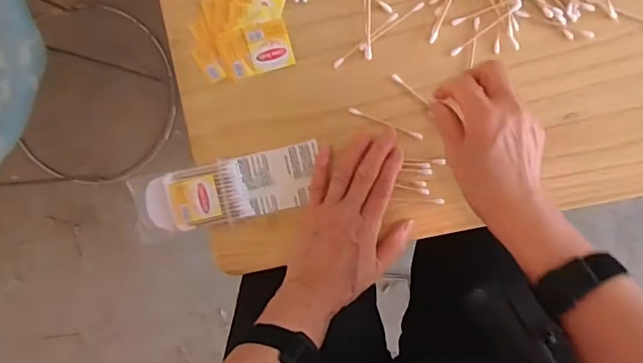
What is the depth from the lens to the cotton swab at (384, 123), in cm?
47.3
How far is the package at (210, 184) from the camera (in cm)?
48.8
